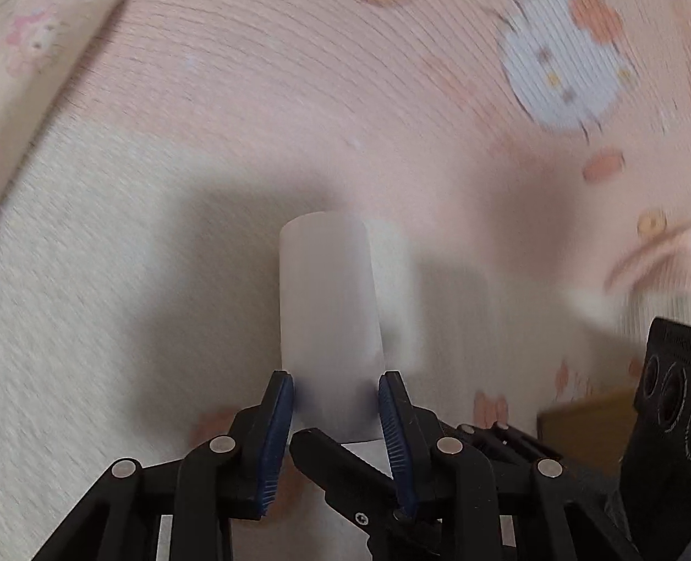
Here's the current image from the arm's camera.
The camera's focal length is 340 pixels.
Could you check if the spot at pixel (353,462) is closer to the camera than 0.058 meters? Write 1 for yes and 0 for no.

0

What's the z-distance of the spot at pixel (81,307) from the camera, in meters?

Around 0.118 meters.

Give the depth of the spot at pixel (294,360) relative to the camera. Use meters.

Around 0.129 meters.

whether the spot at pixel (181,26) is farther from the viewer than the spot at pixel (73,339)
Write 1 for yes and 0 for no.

1

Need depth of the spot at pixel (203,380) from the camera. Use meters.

Around 0.140 meters.

